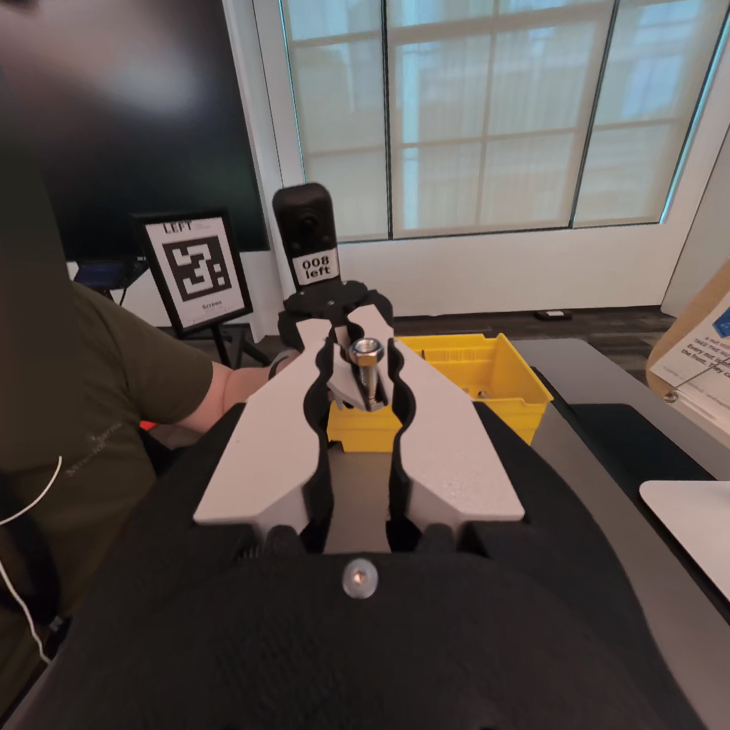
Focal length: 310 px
Checking: how far is the surface at (203, 83) from my camera right now? Roughly is fine. ~114 centimetres
What distance separates the surface at (52, 538) from the camera? Roughly is fine. ~27 centimetres
Checking: how far is the surface at (575, 200) from my camera right now? Roughly is fine. ~256 centimetres
Tell which is farther away: the surface at (226, 711) or the surface at (473, 20). the surface at (473, 20)
